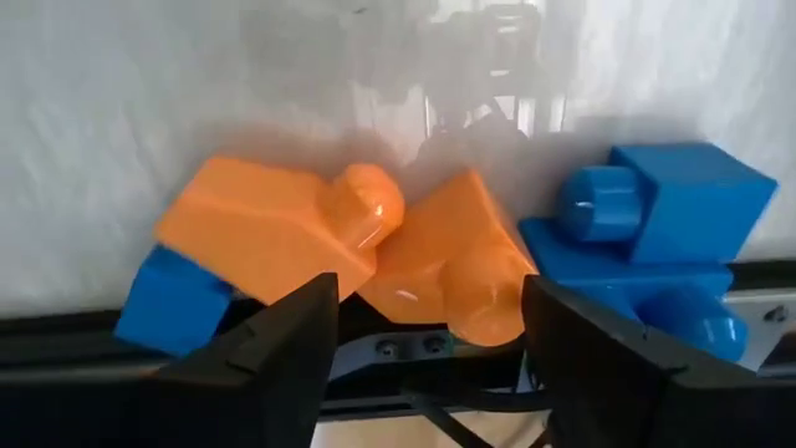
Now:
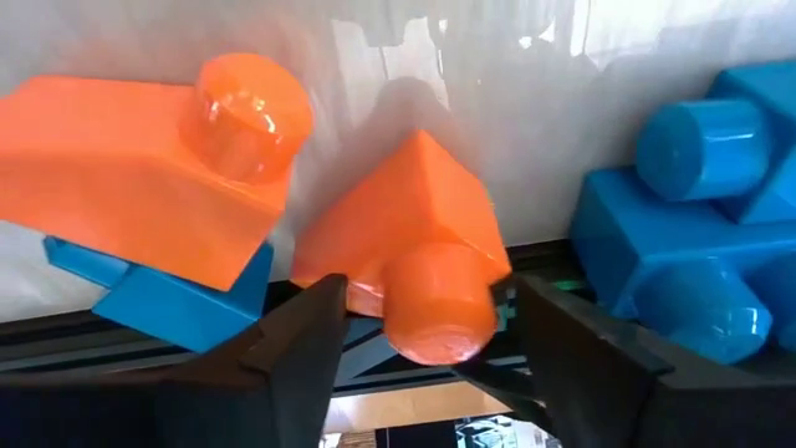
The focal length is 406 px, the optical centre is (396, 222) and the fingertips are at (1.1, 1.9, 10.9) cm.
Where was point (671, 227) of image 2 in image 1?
[580, 262]
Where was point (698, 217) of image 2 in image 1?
[601, 256]
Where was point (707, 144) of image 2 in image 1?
[597, 195]
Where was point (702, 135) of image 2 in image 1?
[594, 188]
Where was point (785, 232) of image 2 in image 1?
[661, 271]
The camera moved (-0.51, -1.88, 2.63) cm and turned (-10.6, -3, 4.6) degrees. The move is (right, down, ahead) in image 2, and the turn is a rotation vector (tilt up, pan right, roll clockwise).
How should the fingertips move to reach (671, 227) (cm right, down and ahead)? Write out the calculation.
Same point in image 1: (580, 262)
Lens distortion: small
With the camera's turn undone = (580, 262) rotated by (10.6, 3, -4.6) degrees = (606, 171)
Parallax in x = 606 − 671 = -65 px
Pixels from centre = 606 − 396 = 210 px
Depth = (focal length × move right − pixels from centre × move ahead) ÷ parallax = (406 × (-0.51) − 210 × 2.63) ÷ (-65) = (-207.06 − 552.3) ÷ (-65) = -759.36 ÷ (-65) = 11.7 cm
Right of the camera = (x − centre x) × depth ÷ focal length = (671 − 396) × 11.7 ÷ 406 = 7.9 cm
Down from the camera = (y − centre y) × depth ÷ focal length = (227 − 222) × 11.7 ÷ 406 = 0.1 cm
From the fingertips = (right, down, depth) − fingertips = (7.9, 0.1, 11.7) − (1.1, 1.9, 10.9) = (6.8, -1.8, 0.8) cm
If I closed now, would that point be between the fingertips? no
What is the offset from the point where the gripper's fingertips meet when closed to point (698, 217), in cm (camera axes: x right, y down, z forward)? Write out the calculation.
Same point in image 1: (601, 256)
Lens distortion: small
With the camera's turn undone = (601, 256) rotated by (10.6, 3, -4.6) degrees = (629, 163)
Parallax in x = 629 − 698 = -69 px
Pixels from centre = 629 − 396 = 233 px
Depth = (focal length × move right − pixels from centre × move ahead) ÷ parallax = (406 × (-0.51) − 233 × 2.63) ÷ (-69) = (-207.06 − 612.79) ÷ (-69) = -819.85 ÷ (-69) = 11.9 cm
Right of the camera ≈ 9.0 cm
Down from the camera ≈ -0.2 cm
From the fingertips = (right, down, depth) − fingertips = (9.0, -0.2, 11.9) − (1.1, 1.9, 10.9) = (7.9, -2.1, 1.0) cm
If I closed now, would that point be between the fingertips? no
